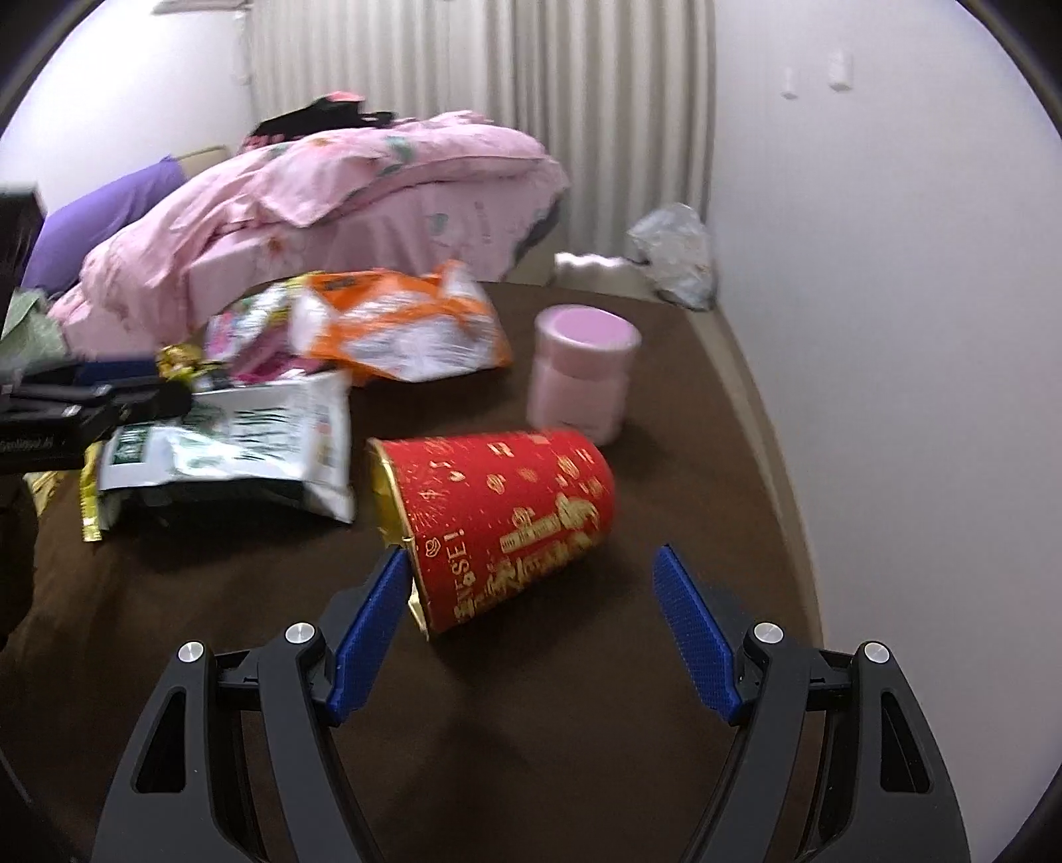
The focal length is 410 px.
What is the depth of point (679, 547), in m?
0.188
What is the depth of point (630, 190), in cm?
175.0
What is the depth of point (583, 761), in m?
0.114
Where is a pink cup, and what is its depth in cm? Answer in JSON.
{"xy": [584, 352], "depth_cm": 19.7}
